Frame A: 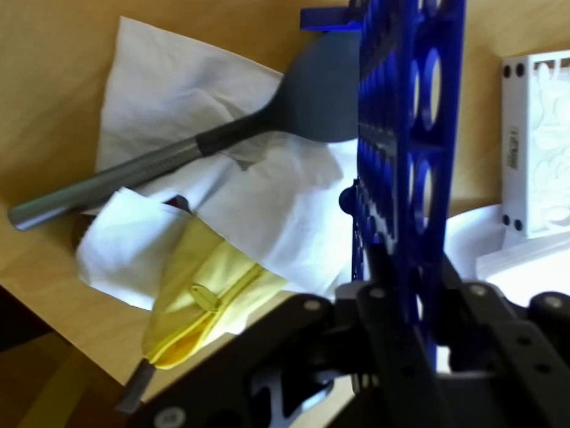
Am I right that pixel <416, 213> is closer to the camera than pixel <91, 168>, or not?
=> yes
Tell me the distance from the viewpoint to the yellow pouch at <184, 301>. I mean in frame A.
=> approximately 354 millimeters
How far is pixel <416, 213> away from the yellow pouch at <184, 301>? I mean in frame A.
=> approximately 262 millimeters
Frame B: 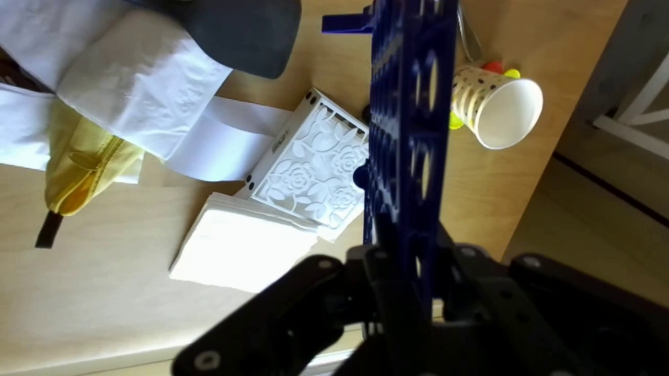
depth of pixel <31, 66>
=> approximately 364 millimeters
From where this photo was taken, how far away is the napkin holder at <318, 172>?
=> approximately 519 millimeters
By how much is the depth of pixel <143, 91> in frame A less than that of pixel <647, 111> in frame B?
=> 712 millimeters
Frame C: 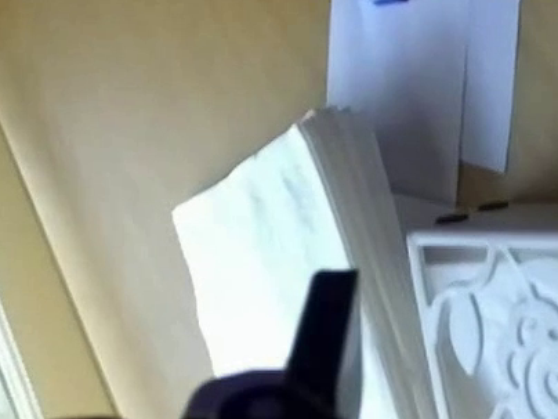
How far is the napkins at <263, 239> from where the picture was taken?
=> approximately 408 millimeters
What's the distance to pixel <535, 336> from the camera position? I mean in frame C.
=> approximately 294 millimeters
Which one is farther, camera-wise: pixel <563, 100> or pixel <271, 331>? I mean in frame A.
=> pixel <563, 100>
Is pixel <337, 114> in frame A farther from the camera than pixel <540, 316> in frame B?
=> yes
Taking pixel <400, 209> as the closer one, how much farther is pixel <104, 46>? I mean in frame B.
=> approximately 241 millimeters
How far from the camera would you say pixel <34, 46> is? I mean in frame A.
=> approximately 359 millimeters
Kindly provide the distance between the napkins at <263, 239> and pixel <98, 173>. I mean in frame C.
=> approximately 195 millimeters
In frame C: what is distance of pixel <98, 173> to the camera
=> approximately 577 millimeters
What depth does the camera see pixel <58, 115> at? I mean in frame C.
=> approximately 598 millimeters
